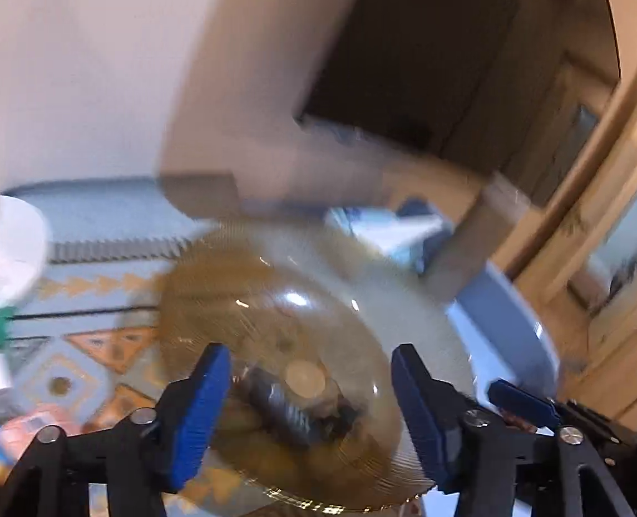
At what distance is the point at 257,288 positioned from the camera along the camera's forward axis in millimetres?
291

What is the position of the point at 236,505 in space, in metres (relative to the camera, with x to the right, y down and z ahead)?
(-0.053, 0.165, 0.180)

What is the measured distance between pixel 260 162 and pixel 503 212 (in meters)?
0.322

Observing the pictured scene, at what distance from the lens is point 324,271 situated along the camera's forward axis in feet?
1.089

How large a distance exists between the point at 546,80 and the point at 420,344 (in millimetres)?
503

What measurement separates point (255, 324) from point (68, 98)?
29.0 cm

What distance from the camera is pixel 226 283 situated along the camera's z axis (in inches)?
10.61

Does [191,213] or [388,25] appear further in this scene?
[191,213]

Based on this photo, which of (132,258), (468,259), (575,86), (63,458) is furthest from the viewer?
(575,86)

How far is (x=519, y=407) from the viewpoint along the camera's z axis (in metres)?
0.188

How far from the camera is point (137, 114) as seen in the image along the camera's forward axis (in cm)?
29.8

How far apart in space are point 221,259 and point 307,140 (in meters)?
0.248

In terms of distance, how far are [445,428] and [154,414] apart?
0.225 feet

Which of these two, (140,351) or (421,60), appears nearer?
(140,351)

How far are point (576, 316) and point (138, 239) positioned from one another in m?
4.230

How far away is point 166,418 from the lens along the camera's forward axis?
0.222 feet

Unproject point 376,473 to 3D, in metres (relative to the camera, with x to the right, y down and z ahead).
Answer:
(0.043, 0.155, 0.210)

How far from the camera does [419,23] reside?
0.270m

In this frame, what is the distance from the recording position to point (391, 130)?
14.14 inches

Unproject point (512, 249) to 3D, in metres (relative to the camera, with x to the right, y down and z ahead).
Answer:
(0.939, -0.046, 1.468)

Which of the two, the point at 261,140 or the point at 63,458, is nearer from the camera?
the point at 63,458

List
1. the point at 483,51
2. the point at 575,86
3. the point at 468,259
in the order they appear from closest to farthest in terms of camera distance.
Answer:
1. the point at 483,51
2. the point at 468,259
3. the point at 575,86

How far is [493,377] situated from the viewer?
1.362 ft
